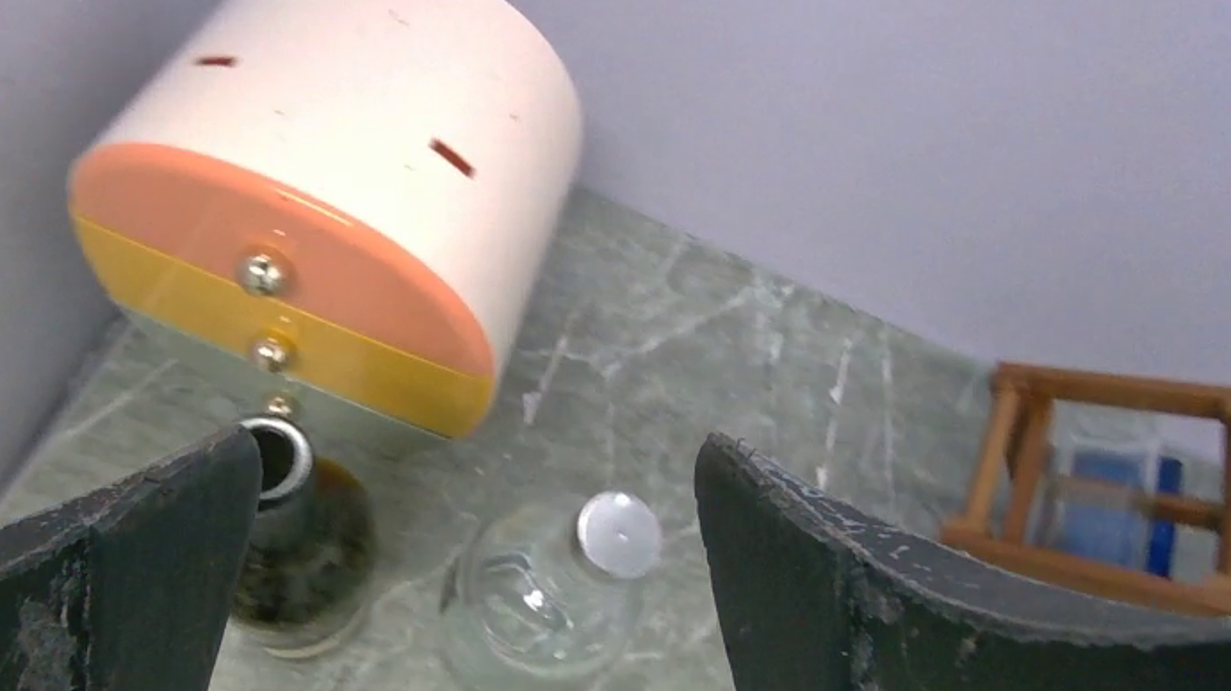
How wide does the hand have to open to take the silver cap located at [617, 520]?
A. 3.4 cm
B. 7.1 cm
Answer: A
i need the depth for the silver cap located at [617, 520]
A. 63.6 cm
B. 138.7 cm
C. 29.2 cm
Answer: C
